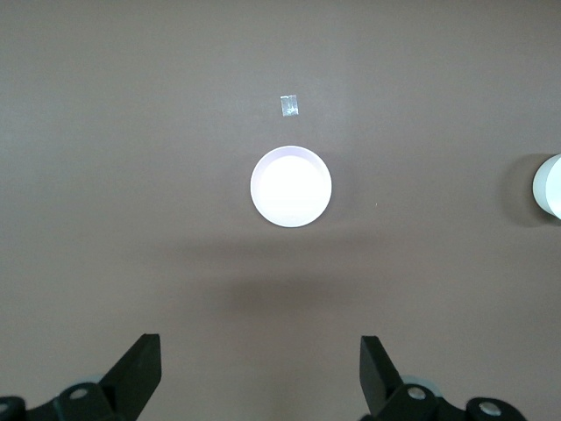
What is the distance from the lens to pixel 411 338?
57.7cm

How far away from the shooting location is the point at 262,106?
52.4cm

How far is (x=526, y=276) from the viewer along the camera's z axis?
563 millimetres

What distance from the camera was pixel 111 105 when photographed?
0.522 m

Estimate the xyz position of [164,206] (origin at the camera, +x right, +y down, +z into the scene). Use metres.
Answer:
(-0.191, -0.012, 0.545)

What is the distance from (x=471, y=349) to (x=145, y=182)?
61.3 cm

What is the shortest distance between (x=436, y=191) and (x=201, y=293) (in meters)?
0.419

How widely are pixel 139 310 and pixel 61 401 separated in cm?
51.1

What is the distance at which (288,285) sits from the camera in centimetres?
56.4

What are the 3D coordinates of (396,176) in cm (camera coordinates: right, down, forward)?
(18.0, -6.0, 54.0)

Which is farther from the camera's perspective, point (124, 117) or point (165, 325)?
point (165, 325)

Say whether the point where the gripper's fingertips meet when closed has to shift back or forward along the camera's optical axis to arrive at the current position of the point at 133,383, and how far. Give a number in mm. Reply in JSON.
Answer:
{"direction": "back", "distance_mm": 41}

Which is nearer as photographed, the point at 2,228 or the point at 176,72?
the point at 176,72

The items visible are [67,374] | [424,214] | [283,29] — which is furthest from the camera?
[67,374]

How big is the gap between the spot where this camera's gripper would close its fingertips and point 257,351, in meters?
0.451

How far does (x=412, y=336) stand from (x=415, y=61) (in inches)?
17.54

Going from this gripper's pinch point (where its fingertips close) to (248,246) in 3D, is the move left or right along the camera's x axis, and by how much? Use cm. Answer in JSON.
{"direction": "left", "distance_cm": 4.6}

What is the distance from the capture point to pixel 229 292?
0.565 metres

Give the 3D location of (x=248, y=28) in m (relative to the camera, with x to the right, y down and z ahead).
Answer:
(-0.052, -0.279, 0.507)

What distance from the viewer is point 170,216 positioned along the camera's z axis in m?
0.547

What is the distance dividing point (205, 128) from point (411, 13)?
14.01 inches

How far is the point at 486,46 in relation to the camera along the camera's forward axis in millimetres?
511

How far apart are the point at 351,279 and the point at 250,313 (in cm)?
17.8

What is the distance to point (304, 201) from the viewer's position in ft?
1.750

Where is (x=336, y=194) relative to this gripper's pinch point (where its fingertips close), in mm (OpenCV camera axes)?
(95, -94, 380)

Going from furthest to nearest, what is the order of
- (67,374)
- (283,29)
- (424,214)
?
(67,374) > (424,214) > (283,29)

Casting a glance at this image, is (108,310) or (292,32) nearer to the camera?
(292,32)
